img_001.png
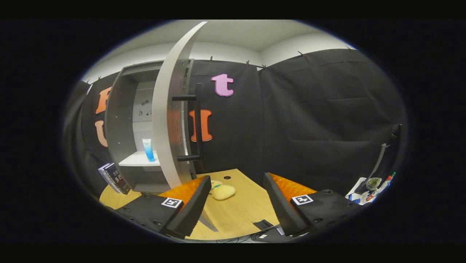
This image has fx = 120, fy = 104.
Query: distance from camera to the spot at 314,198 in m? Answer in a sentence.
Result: The spot at 314,198 sits 0.06 metres from the camera.
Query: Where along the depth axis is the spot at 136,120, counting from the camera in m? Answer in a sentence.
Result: The spot at 136,120 has a depth from the camera of 0.30 metres.
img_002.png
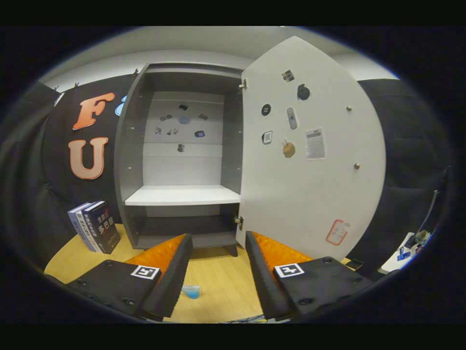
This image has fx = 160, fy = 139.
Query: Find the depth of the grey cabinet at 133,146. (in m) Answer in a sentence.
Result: The camera sees the grey cabinet at 133,146 at a depth of 0.25 metres.
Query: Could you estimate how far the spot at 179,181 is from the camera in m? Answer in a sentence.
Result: The image puts the spot at 179,181 at a depth of 0.36 metres.
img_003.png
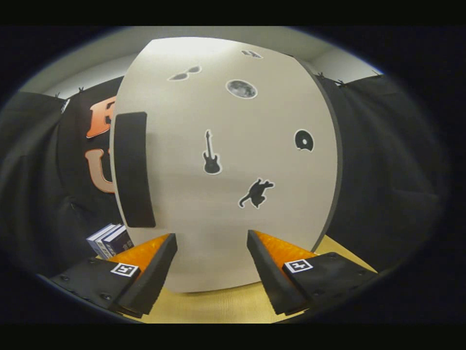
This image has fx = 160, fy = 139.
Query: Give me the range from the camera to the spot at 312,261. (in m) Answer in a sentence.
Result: The camera's distance to the spot at 312,261 comes out to 0.07 metres.
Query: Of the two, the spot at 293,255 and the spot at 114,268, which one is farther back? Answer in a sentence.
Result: Of the spot at 293,255 and the spot at 114,268, the one sitting further away is the spot at 293,255.
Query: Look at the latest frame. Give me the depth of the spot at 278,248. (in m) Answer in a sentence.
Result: The distance from the camera to the spot at 278,248 is 0.10 metres.
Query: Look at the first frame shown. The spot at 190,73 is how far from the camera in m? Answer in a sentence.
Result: The camera depth at the spot at 190,73 is 0.28 metres.
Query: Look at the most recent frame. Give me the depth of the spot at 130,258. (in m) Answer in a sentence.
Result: The depth of the spot at 130,258 is 0.08 metres.
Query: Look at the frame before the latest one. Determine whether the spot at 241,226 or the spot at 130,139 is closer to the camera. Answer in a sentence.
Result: Weighing the spot at 241,226 against the spot at 130,139 for camera distance, the nearer is the spot at 130,139.
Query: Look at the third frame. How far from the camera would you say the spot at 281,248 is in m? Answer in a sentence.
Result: From the look of it, the spot at 281,248 is 0.10 metres from the camera.
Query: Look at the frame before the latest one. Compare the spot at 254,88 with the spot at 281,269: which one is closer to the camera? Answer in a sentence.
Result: The spot at 254,88 and the spot at 281,269 differ in depth, and the closer of them is the spot at 281,269.
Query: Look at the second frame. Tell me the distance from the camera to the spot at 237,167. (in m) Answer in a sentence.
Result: The range from the camera to the spot at 237,167 is 0.32 metres.
